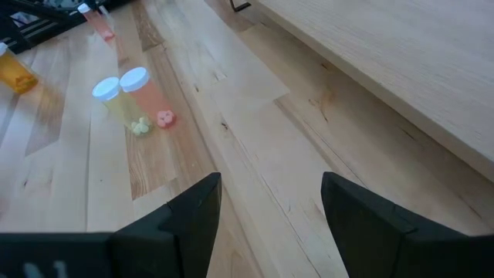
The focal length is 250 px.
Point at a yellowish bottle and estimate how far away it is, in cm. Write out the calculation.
Position in the image: (119, 103)
Opposite edges: (100, 82), (149, 131)
Size in pixels = sqrt((149 - 100)^2 + (131 - 82)^2) = 69 px
True size ≈ 6.6 cm
Distance from the camera = focal length * true size / size in pixels = 250 * 6.6 / 69 = 23.9 cm
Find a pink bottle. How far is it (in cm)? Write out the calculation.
Position in the image: (137, 85)
Opposite edges: (128, 71), (166, 127)
Size in pixels = sqrt((166 - 128)^2 + (127 - 71)^2) = 68 px
True size ≈ 6.4 cm
Distance from the camera = focal length * true size / size in pixels = 250 * 6.4 / 68 = 23.5 cm
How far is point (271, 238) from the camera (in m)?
0.17
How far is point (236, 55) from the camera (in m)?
0.32
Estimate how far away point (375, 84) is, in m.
0.17
